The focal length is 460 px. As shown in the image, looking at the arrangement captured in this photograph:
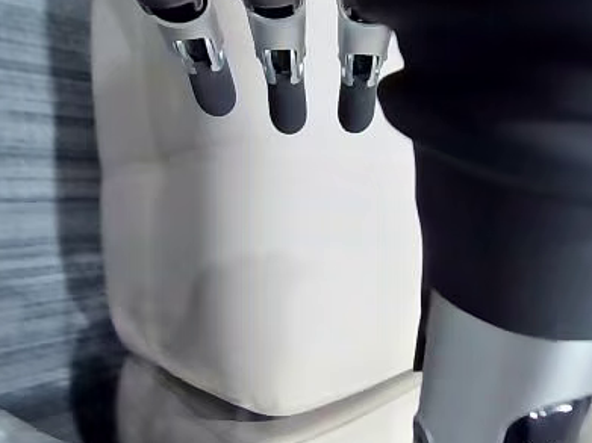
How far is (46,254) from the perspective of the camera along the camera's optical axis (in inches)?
23.47

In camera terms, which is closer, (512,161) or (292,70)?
(512,161)

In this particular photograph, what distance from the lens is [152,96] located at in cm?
46.4

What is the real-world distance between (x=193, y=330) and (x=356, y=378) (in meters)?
0.14

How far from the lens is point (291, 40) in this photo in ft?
0.49

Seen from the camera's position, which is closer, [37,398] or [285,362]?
[285,362]

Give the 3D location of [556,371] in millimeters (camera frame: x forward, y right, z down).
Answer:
(67, 40, 23)

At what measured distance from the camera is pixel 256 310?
35.8 centimetres

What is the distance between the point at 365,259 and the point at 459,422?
28.1 centimetres

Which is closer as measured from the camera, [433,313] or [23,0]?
[433,313]

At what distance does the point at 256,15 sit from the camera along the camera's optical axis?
140mm

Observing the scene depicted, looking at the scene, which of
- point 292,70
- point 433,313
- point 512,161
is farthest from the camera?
point 292,70

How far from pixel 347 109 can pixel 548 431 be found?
0.12 m

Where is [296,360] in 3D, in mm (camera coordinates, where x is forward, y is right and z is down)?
(361, 2, 105)

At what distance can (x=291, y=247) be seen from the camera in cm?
35.2

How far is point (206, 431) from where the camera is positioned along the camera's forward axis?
0.43 meters

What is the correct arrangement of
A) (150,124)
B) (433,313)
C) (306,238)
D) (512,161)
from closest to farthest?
(512,161) < (433,313) < (306,238) < (150,124)

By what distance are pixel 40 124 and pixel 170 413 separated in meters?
0.35

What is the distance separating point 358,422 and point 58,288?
40.5 cm

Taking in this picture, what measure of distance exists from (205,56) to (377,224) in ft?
0.76

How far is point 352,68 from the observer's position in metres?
0.15

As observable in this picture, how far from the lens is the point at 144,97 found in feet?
1.56

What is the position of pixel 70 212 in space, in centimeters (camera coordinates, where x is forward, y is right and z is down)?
(60.5, -26.4, -1.3)
